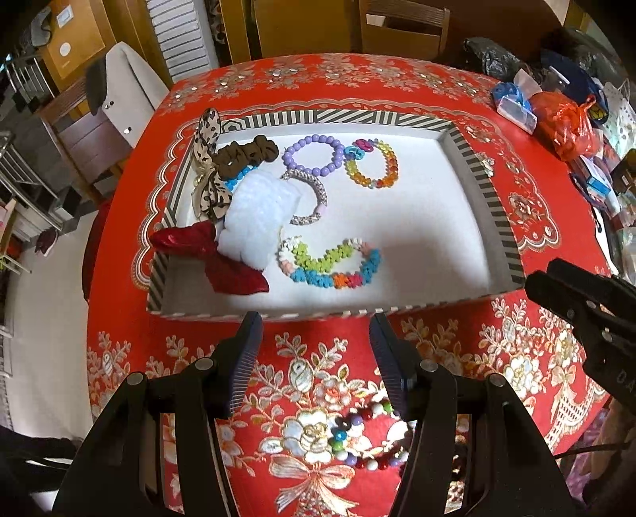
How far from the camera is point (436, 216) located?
0.228m

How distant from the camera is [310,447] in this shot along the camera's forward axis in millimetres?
151

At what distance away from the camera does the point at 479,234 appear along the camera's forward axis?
0.724ft

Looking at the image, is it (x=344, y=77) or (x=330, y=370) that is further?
(x=344, y=77)

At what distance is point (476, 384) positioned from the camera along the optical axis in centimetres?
6.5

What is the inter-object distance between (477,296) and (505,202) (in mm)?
164

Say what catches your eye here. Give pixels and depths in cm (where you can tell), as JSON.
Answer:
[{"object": "amber bead bracelet", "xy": [372, 165]}, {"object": "brown scrunchie", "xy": [245, 153], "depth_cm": 24.0}, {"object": "leopard bow", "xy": [207, 171], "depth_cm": 23.2}, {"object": "purple bead bracelet", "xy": [313, 155]}, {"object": "loose bead bracelet", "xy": [360, 440]}, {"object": "striped-rim tray", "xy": [483, 187], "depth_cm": 21.8}]

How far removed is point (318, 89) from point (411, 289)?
1.132ft

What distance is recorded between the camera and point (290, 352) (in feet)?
0.602

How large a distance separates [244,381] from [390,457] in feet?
0.513

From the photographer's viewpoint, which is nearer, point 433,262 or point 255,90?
point 433,262

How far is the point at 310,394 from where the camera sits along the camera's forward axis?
0.170 meters

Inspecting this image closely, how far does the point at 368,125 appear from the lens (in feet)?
0.866

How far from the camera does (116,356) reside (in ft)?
0.571

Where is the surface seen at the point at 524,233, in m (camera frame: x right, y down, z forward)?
(0.266, -0.034, 0.226)

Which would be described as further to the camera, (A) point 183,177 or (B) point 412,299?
(A) point 183,177

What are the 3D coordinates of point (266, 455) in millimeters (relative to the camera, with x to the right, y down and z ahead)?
(-39, 157, 148)

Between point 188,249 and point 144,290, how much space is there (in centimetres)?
7.8
